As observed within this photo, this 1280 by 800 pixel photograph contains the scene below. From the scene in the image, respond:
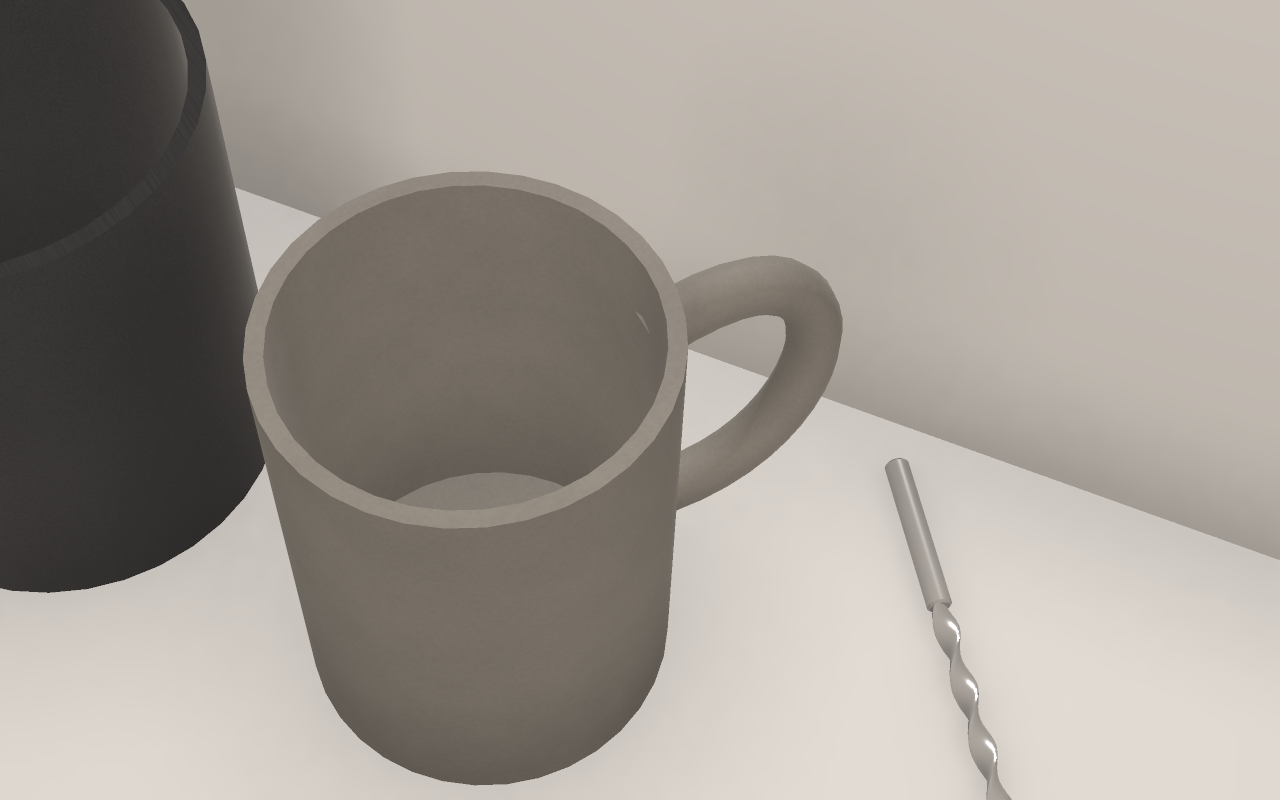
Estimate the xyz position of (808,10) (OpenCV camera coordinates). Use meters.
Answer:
(0.027, -0.063, 0.316)

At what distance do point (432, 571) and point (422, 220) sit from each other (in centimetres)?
6.3

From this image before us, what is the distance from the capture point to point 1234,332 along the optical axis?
333mm

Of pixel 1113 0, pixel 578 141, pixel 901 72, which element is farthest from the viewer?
pixel 578 141

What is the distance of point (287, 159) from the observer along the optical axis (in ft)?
1.341

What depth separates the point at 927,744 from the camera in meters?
0.353

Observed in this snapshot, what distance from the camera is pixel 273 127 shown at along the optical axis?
0.402 metres

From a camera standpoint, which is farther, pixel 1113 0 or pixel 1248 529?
pixel 1248 529

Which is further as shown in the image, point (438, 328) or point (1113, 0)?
point (438, 328)

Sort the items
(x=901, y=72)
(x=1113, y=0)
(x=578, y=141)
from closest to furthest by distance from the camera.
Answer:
(x=1113, y=0)
(x=901, y=72)
(x=578, y=141)

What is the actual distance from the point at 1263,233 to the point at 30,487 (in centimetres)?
21.2

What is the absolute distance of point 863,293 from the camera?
0.366 m

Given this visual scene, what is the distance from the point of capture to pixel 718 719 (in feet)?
1.165

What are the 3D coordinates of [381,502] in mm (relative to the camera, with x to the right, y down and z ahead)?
(-37, 15, 276)

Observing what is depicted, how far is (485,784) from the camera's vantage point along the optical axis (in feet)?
1.137

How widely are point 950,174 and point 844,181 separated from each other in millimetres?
21

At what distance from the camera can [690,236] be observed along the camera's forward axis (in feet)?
1.226

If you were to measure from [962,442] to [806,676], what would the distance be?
0.203 feet

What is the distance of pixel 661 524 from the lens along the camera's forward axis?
310 millimetres

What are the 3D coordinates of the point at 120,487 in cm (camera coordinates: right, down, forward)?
(-9.3, 1.6, 34.6)

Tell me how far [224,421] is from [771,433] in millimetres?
101

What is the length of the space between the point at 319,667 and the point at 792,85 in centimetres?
13.3

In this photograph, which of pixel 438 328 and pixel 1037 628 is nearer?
pixel 438 328
